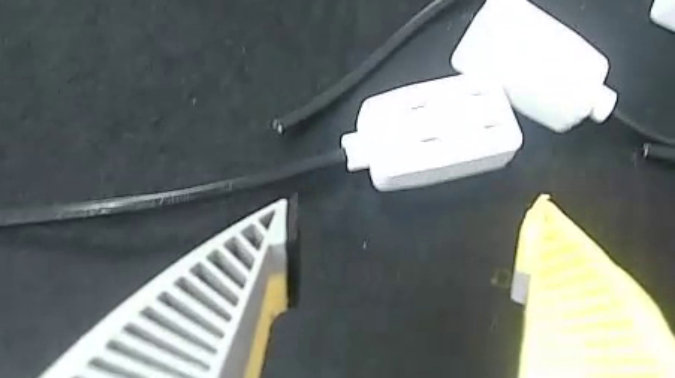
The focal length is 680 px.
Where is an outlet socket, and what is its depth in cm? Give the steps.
Position in the image: (436, 136)
Opposite edges: (344, 152), (513, 112)
Size in pixels = sqrt((513 - 344)^2 + (152 - 112)^2) = 174 px
Actual size: about 5.6 cm
Distance = focal length * actual size / size in pixels = 680 * 5.6 / 174 = 21.9 cm
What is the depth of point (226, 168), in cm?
22.8
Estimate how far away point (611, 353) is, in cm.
9.1
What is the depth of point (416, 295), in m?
0.214
